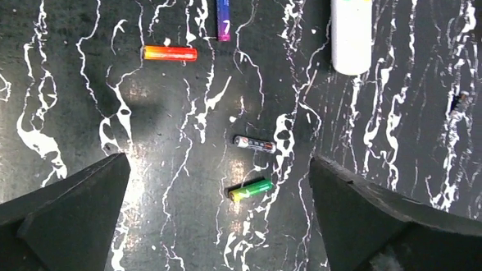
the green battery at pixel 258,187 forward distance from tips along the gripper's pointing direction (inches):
2.7
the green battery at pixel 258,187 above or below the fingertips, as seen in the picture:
below
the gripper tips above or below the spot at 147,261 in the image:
above
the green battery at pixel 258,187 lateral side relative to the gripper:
right
